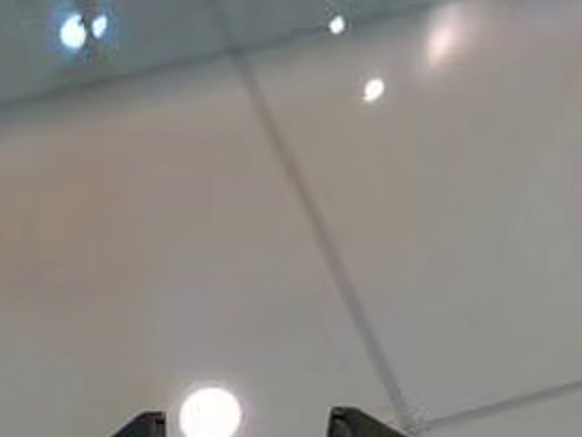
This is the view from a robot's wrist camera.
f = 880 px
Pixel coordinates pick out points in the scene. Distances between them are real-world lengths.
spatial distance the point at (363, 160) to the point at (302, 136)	7.9 cm.
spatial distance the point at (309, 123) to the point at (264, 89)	8.4 cm.
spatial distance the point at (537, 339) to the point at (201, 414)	33.8 cm.
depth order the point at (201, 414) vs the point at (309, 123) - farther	The point at (309, 123).
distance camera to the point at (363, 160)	104.7 cm.
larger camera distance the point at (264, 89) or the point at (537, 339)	The point at (264, 89).
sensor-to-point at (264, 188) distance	102.0 cm.
